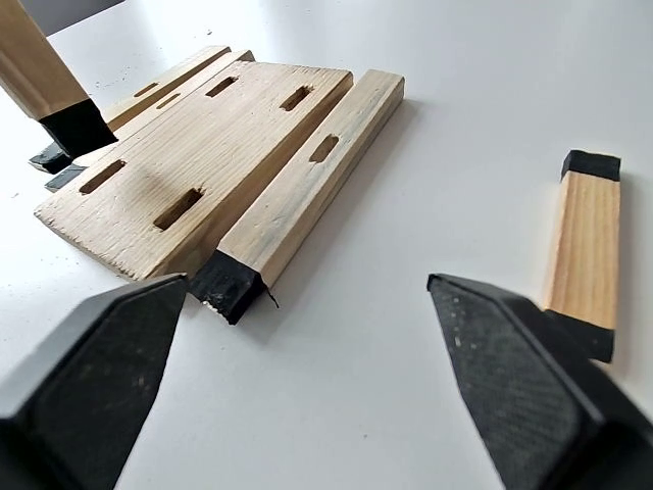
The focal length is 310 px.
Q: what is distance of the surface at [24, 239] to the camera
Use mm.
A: 231 mm
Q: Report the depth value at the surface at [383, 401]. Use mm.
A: 130 mm
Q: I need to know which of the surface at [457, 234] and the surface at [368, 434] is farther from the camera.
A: the surface at [457, 234]
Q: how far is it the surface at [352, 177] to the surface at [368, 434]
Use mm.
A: 154 mm
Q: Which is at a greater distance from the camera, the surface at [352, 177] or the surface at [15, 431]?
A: the surface at [352, 177]
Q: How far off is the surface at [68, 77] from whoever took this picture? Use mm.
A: 188 mm
